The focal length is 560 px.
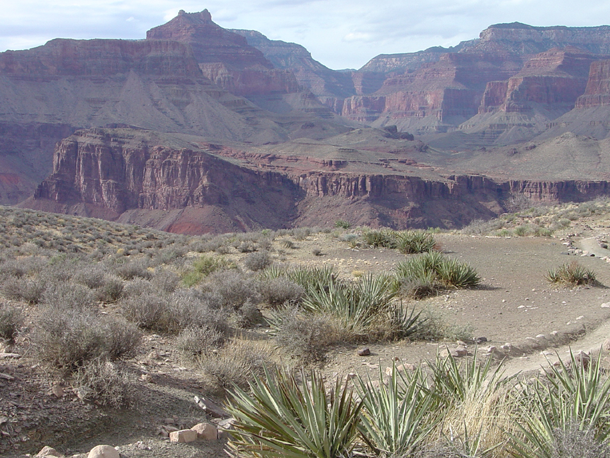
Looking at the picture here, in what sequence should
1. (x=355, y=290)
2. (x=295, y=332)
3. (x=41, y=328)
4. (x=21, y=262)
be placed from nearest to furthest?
(x=41, y=328) < (x=295, y=332) < (x=355, y=290) < (x=21, y=262)

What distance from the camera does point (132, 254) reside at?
22669 millimetres

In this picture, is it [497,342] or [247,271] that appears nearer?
[497,342]

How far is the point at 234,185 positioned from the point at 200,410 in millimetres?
75146

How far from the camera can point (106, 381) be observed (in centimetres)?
518

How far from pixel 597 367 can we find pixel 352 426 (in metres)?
2.03

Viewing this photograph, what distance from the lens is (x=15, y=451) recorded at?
4.30 m

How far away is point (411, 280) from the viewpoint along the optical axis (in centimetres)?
1151

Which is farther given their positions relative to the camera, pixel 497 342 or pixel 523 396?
pixel 497 342

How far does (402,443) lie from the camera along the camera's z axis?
138 inches

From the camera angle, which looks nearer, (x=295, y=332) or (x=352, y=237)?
(x=295, y=332)

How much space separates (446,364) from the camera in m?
4.88

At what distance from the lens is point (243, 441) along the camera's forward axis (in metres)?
4.00

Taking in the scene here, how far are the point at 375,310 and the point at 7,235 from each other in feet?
69.5

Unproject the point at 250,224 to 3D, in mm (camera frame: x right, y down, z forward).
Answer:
(-7189, -602, 73749)

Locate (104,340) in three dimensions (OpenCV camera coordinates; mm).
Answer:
(-2083, 1161, 5794)

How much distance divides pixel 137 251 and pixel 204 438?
63.7 feet

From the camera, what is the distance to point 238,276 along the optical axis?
10431 mm

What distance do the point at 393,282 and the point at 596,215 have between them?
2173 cm

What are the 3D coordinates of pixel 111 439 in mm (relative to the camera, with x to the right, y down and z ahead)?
(-1674, 1825, 4824)

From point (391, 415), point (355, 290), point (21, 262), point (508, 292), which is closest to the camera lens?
point (391, 415)

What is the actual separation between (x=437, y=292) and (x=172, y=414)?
7293 mm

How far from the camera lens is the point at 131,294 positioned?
950 centimetres
